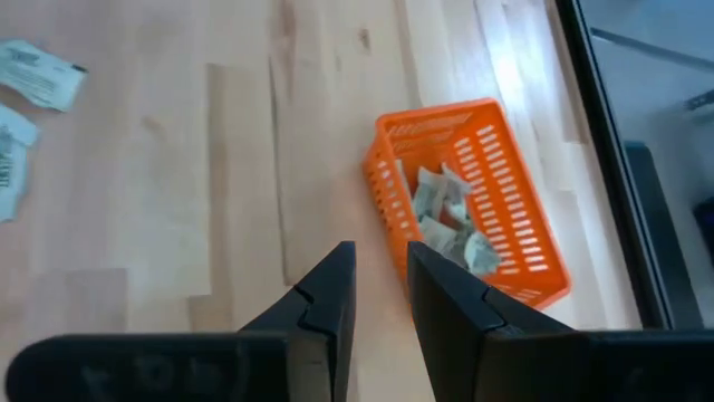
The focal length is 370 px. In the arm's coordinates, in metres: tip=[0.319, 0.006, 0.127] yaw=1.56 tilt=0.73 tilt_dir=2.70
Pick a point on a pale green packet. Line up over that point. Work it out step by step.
Pale green packet: pixel (38, 74)
Going straight down, the gripper lands at: (294, 286)
Error right in the picture ~ -0.153 m
Error up in the picture ~ 0.110 m
Picture right, in the arm's axes = (cos(yaw), sin(yaw)) = (cos(1.56), sin(1.56)) = (0.011, 1.000)
Picture up, in the arm's axes = (-sin(yaw), cos(yaw)) = (-1.000, 0.011)
Move = error right * picture right + error up * picture up = -0.153 * (0.011, 1.000) + 0.110 * (-1.000, 0.011) = (-0.112, -0.152) m
Goal = tip + move = (0.319, 0.006) + (-0.112, -0.152) = (0.207, -0.146) m
Distance to move = sqrt((-0.112)**2 + (-0.152)**2) = 0.189 m
Lined up before moving (within 0.02 m)? 0.189 >= 0.02, so no
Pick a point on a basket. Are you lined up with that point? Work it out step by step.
Basket: pixel (457, 134)
Going straight down, the gripper lands at: (294, 286)
Error right in the picture ~ 0.128 m
Error up in the picture ~ 0.123 m
Picture right, in the arm's axes = (cos(yaw), sin(yaw)) = (cos(1.56), sin(1.56)) = (0.011, 1.000)
Picture up, in the arm's axes = (-sin(yaw), cos(yaw)) = (-1.000, 0.011)
Move = error right * picture right + error up * picture up = 0.128 * (0.011, 1.000) + 0.123 * (-1.000, 0.011) = (-0.122, 0.129) m
Goal = tip + move = (0.319, 0.006) + (-0.122, 0.129) = (0.197, 0.135) m
Distance to move = sqrt((-0.122)**2 + 0.129**2) = 0.178 m
Lined up (within 0.02 m)? 0.178 >= 0.02, so no
